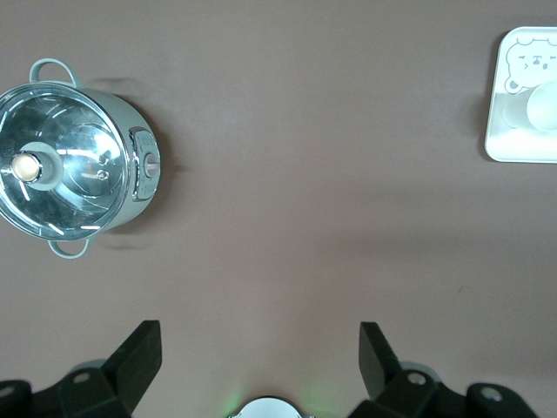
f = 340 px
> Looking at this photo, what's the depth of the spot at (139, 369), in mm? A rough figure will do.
130 millimetres.
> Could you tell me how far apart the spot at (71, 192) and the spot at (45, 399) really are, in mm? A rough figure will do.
556 millimetres.
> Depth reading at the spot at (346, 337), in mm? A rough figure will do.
688 millimetres.
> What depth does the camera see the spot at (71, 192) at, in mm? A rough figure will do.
573 millimetres.
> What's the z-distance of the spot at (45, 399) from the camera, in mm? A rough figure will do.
104 millimetres.
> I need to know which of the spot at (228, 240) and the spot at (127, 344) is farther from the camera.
The spot at (228, 240).
